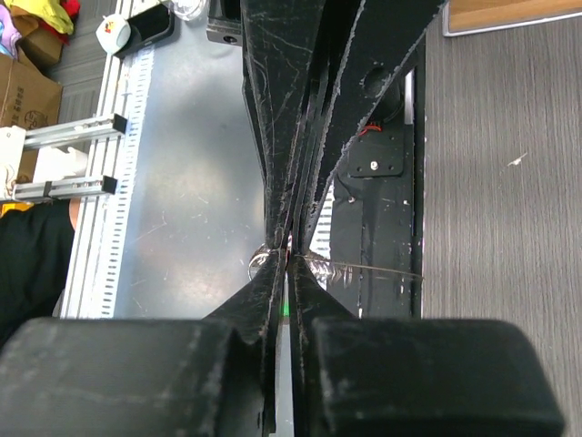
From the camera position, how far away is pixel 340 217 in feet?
1.512

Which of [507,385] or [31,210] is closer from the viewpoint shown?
[507,385]

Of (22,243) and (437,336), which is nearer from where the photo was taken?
(437,336)

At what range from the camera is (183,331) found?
38 mm

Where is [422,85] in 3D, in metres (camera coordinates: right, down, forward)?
(0.168, -0.171, 0.456)

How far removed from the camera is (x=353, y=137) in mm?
114

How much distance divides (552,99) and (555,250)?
0.170m

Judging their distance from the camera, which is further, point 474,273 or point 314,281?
point 474,273

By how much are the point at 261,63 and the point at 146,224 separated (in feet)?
1.786

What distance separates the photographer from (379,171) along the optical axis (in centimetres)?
44.8

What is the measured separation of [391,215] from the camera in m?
0.439

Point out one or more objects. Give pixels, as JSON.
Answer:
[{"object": "short chain", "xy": [329, 266]}]

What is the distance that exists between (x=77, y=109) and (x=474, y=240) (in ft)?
7.302

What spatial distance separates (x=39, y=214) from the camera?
74.8 cm

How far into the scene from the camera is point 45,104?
197.7cm

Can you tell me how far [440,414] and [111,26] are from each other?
0.811m

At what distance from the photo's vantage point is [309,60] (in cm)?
9.5

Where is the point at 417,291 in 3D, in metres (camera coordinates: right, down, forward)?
(0.146, 0.085, 0.413)
